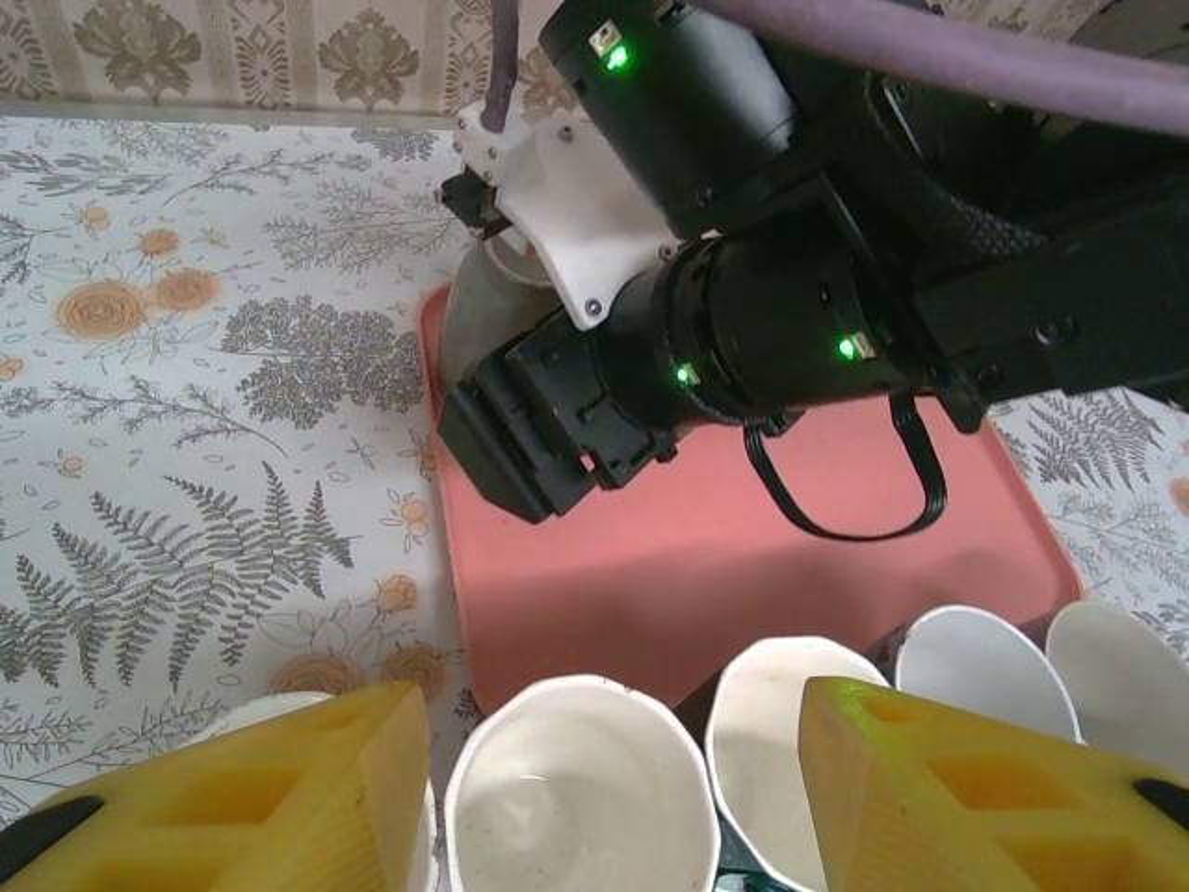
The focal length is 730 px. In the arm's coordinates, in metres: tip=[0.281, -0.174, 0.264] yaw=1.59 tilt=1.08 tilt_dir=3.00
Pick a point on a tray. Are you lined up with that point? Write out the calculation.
Tray: pixel (645, 586)
Spot straight below the gripper: (442, 867)
Offset right in the image ≈ 0.089 m
Offset up in the image ≈ 0.128 m
Image right, in the arm's axes = (cos(yaw), sin(yaw)) = (cos(1.59), sin(1.59)) = (-0.019, 1.000)
Image up, in the arm's axes = (-sin(yaw), cos(yaw)) = (-1.000, -0.019)
Move = offset right × image right + offset up × image up = 0.089 × (-0.019, 1.000) + 0.128 × (-1.000, -0.019) = (-0.130, 0.087) m
New position = tip + move = (0.281, -0.174) + (-0.130, 0.087) = (0.151, -0.087) m
Length of the move = √((-0.130)² + 0.087²) = 0.156 m
Lined up (within 0.02 m)? 0.156 ≥ 0.02, so no
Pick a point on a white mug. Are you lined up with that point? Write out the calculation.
White mug: pixel (580, 790)
Spot straight below the gripper: (442, 867)
Offset right in the image ≈ 0.051 m
Offset up in the image ≈ 0.026 m
Image right, in the arm's axes = (cos(yaw), sin(yaw)) = (cos(1.59), sin(1.59)) = (-0.019, 1.000)
Image up, in the arm's axes = (-sin(yaw), cos(yaw)) = (-1.000, -0.019)
Move = offset right × image right + offset up × image up = 0.051 × (-0.019, 1.000) + 0.026 × (-1.000, -0.019) = (-0.027, 0.051) m
New position = tip + move = (0.281, -0.174) + (-0.027, 0.051) = (0.254, -0.123) m
Length of the move = √((-0.027)² + 0.051²) = 0.058 m
Lined up (within 0.02 m)? 0.058 ≥ 0.02, so no
